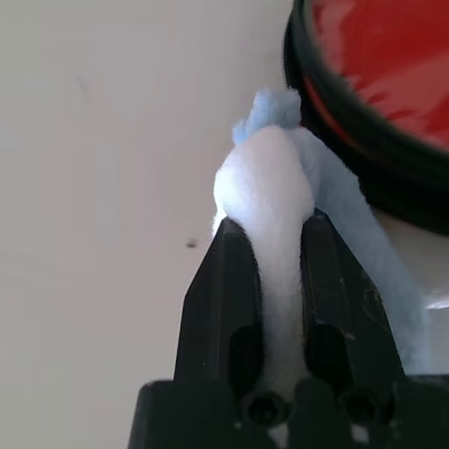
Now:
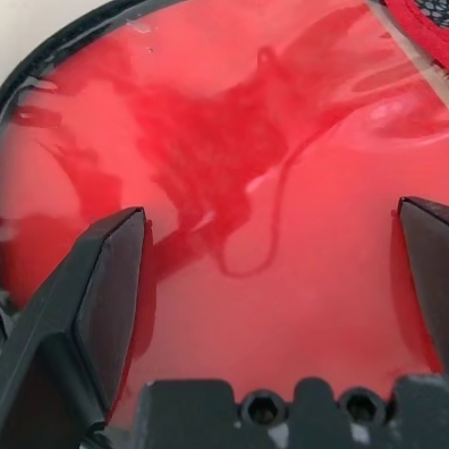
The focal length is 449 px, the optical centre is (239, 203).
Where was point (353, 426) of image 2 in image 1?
on the gripper
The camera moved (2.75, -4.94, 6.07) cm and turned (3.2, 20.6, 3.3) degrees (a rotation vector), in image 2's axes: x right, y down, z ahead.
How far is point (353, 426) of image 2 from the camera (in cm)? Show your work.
In image 1: it moves with the camera, so can't triangulate
Estimated depth ≈ 5.8 cm
